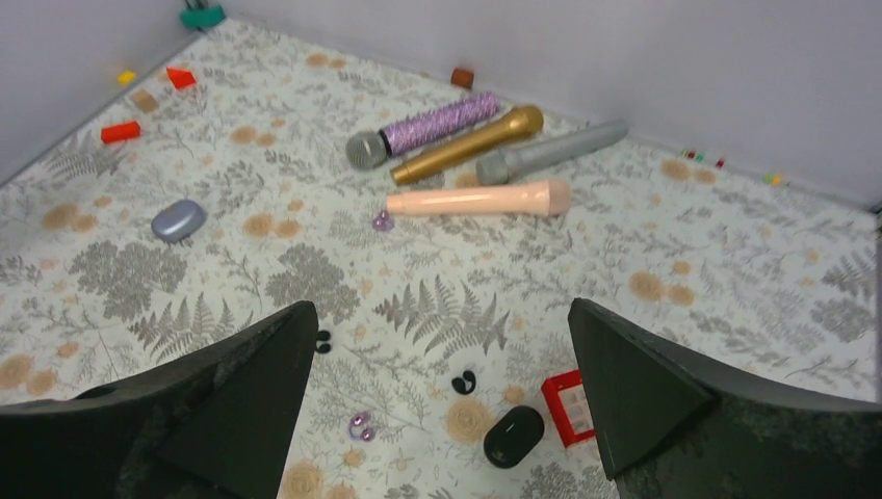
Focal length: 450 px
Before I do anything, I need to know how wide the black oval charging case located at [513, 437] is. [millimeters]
39
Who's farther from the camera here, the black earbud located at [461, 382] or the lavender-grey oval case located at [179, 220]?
lavender-grey oval case
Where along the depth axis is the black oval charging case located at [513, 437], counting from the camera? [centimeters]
42.7
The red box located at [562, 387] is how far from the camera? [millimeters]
464
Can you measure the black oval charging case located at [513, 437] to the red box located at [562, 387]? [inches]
3.0
